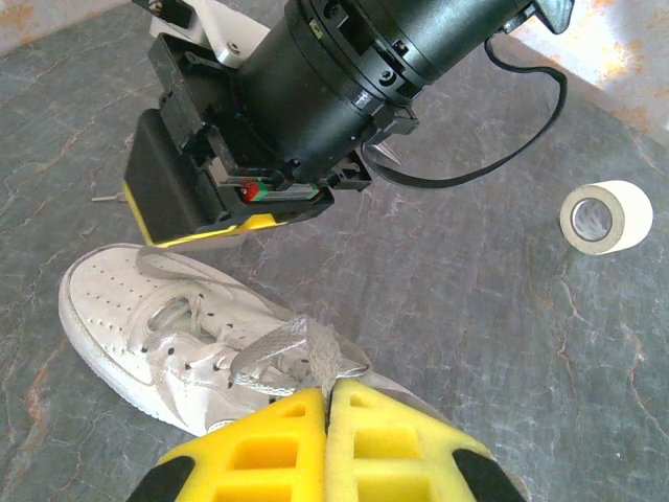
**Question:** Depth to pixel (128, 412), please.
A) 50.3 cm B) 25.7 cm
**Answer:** B) 25.7 cm

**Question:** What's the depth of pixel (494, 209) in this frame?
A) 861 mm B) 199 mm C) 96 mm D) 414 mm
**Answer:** D) 414 mm

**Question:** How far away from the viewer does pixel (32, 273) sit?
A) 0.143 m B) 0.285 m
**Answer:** B) 0.285 m

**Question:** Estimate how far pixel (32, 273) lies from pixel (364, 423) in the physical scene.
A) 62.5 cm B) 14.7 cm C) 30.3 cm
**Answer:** C) 30.3 cm

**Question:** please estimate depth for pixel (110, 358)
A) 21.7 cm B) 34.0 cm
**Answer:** A) 21.7 cm

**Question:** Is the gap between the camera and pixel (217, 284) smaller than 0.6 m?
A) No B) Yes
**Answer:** B) Yes

